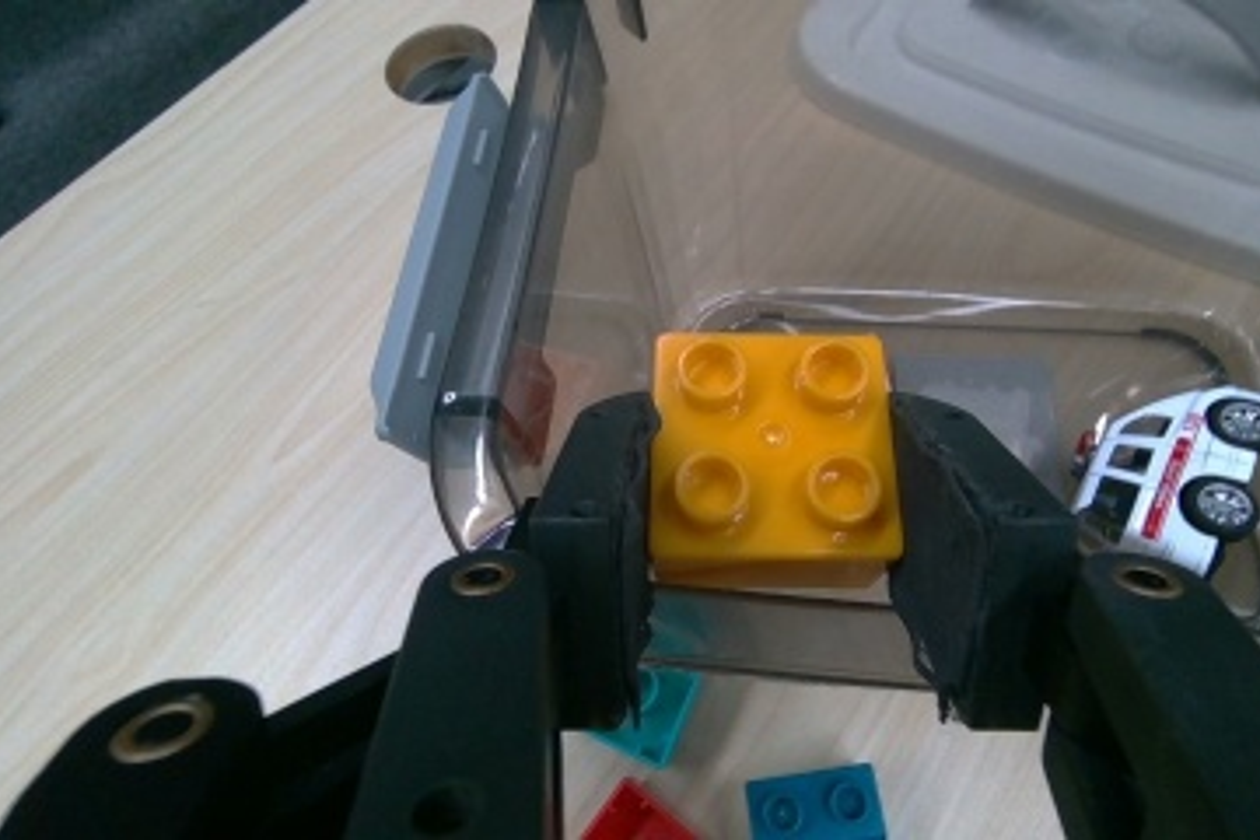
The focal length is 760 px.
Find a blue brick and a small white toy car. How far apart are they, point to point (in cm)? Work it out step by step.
Blue brick: at (813, 806), depth: about 18.1 cm
Small white toy car: at (1167, 505), depth: about 19.1 cm
Difference in the image plane: about 11.5 cm
Depth difference = 19.1 - 18.1 = 1.0 cm
Straight-line distance = sqrt(difference in the image plane^2 + depth difference^2) = sqrt(11.5^2 + 1.0^2) = 11.5 cm
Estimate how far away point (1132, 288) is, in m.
0.269
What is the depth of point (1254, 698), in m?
0.054
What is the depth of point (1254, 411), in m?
0.199
